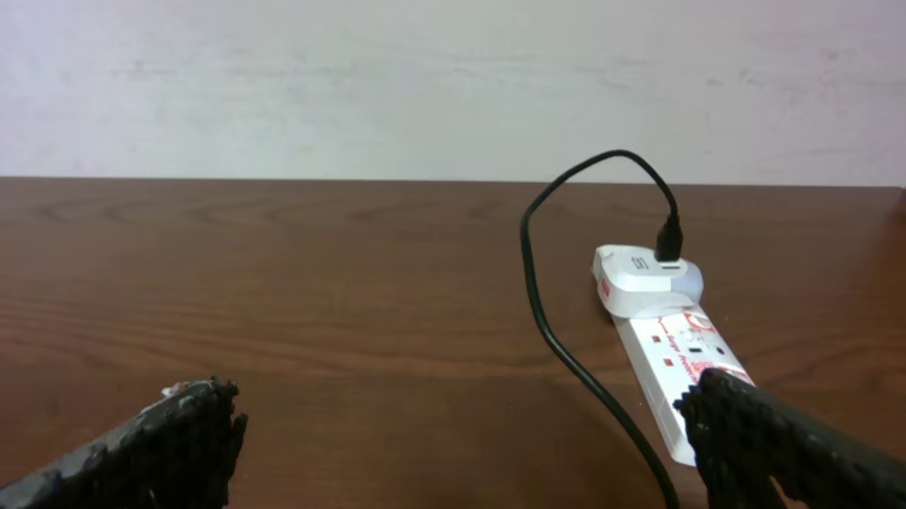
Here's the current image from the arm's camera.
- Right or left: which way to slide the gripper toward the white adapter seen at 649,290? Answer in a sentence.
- Relative to the gripper, the white adapter seen at 649,290 is on the right.
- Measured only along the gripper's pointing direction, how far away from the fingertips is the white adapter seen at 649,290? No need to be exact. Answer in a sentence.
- The approach-axis offset between the TCP and the white adapter seen at 649,290 is 22 cm.
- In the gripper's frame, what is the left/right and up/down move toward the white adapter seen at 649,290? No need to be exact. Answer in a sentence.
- To line the gripper up with the white adapter seen at 649,290 in its own frame, it should move 14 cm to the right and 9 cm down.
